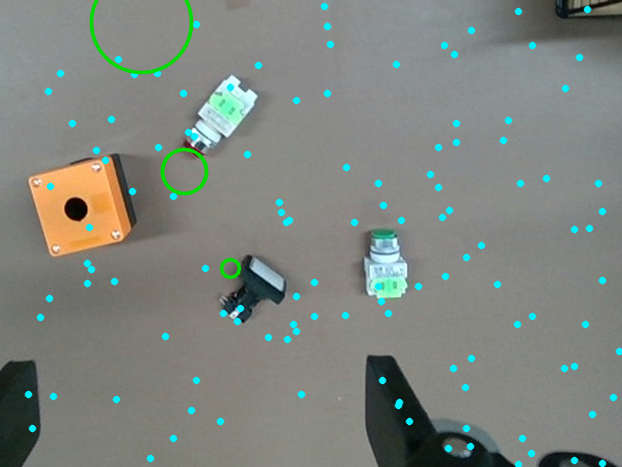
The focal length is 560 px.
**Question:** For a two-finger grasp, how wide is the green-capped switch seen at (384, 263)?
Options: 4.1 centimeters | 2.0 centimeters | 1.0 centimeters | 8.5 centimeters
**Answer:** 4.1 centimeters

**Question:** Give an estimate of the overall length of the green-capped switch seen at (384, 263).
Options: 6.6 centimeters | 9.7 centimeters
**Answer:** 6.6 centimeters

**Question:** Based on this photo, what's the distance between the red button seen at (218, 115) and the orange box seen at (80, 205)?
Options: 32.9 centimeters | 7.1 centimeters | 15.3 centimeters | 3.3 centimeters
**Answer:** 15.3 centimeters

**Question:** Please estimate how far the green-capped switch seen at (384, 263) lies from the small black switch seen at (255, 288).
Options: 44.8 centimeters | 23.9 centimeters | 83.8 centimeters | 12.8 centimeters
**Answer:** 12.8 centimeters

